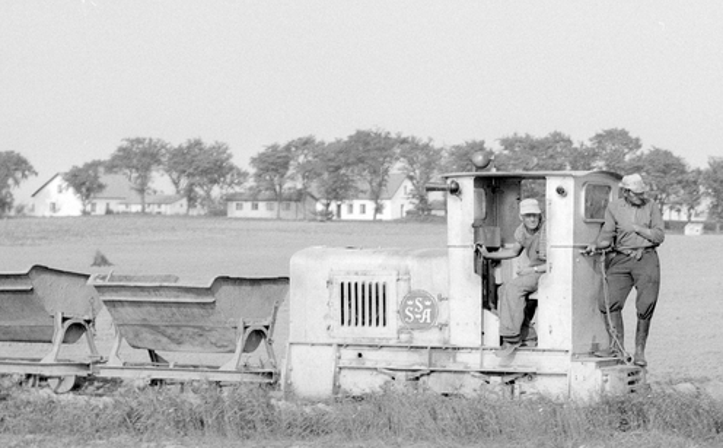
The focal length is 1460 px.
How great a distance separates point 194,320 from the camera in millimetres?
13655

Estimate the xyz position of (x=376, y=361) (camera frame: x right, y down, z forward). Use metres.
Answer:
(0.14, 1.21, 12.88)

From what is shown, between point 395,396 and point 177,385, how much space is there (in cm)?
229

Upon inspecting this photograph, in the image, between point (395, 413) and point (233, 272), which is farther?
point (233, 272)

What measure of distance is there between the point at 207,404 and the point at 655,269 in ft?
13.3

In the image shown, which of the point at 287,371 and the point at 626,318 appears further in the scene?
the point at 626,318

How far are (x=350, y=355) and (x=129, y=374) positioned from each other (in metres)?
2.16

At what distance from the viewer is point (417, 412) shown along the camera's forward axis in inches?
439

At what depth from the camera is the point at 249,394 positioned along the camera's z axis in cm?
1216

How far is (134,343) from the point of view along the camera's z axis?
46.3 feet

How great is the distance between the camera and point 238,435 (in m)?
11.4

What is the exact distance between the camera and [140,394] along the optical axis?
1279cm

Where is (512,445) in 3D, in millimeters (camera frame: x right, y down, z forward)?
(1080, 1592, 10368)

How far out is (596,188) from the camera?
496 inches

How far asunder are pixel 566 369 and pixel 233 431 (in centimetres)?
275

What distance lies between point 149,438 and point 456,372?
2.67 m

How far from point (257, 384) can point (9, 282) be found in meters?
2.86

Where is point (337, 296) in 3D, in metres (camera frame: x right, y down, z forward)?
(-0.21, 0.66, 13.17)

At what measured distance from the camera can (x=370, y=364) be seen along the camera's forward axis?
1289 centimetres

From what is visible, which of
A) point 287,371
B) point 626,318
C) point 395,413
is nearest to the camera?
point 395,413

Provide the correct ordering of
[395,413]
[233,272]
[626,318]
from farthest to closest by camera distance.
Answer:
[233,272], [626,318], [395,413]

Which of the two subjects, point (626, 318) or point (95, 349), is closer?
point (95, 349)

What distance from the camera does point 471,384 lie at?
40.5 ft
